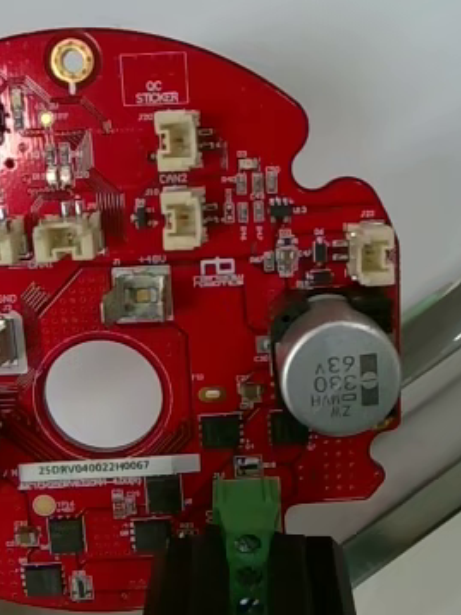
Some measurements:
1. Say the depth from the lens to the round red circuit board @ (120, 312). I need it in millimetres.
approx. 103 millimetres
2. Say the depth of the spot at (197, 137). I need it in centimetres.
approx. 9.6 centimetres
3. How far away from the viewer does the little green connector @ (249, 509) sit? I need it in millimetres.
approx. 107 millimetres
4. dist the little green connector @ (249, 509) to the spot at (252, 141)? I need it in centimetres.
approx. 5.6 centimetres
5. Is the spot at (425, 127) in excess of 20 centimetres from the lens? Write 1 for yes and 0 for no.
0
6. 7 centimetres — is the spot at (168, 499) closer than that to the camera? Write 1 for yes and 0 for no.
0
